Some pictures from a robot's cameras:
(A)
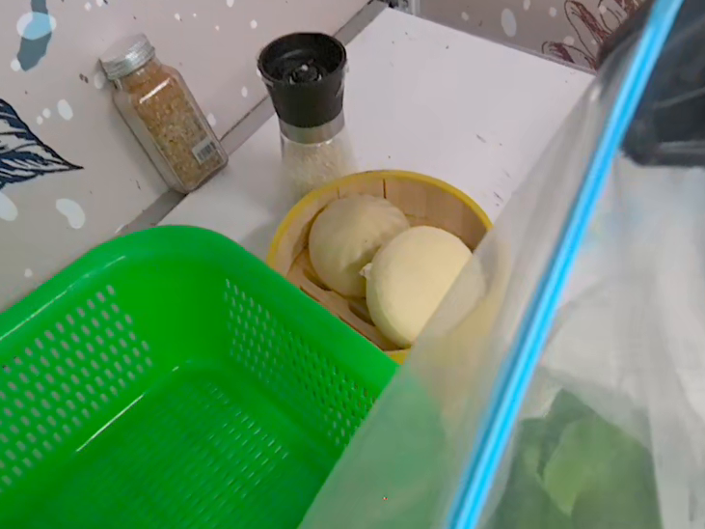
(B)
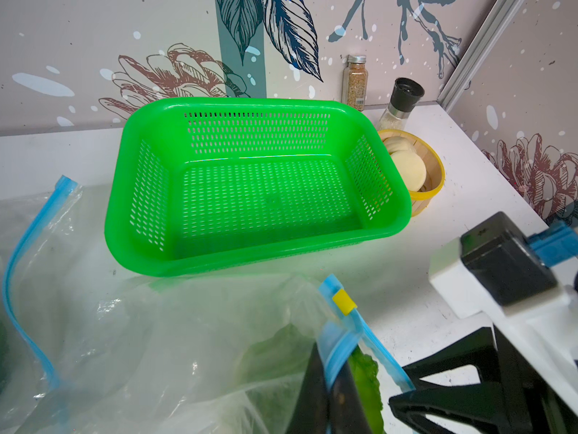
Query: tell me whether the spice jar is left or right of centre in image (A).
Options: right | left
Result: left
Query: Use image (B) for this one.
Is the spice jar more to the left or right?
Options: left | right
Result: right
